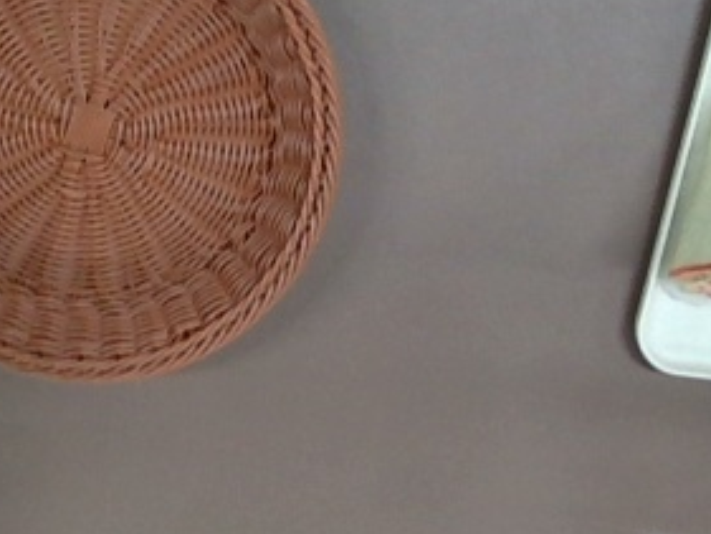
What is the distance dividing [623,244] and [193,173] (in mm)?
281

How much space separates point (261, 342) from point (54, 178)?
17.2 cm

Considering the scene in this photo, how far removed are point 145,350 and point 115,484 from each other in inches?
4.98

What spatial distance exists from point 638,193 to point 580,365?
0.390ft

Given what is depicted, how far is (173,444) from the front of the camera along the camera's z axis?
2.148 feet

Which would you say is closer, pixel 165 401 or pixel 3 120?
pixel 3 120

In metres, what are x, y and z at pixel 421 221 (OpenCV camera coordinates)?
(0.040, -0.029, 0.639)

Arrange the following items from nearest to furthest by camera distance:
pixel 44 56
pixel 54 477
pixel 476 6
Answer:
1. pixel 44 56
2. pixel 476 6
3. pixel 54 477

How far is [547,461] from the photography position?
695 millimetres

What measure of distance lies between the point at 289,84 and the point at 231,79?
0.126ft

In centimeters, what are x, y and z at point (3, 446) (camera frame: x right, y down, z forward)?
(-23.8, 12.2, 63.9)

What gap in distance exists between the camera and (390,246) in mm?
640

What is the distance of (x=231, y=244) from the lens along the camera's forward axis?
0.601 m

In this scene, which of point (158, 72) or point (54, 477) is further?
point (54, 477)

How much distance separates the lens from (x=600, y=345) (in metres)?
0.678

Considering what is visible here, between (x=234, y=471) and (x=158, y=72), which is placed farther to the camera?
(x=234, y=471)

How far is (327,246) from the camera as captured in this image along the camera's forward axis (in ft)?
2.080

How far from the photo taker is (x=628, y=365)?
2.246 feet

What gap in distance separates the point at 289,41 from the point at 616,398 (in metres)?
0.330

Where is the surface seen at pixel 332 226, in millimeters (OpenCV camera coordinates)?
(-16, -26, 631)

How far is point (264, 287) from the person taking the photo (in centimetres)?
57.9

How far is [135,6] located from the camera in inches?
22.30

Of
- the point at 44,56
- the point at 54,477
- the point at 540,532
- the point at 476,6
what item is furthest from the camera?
the point at 540,532
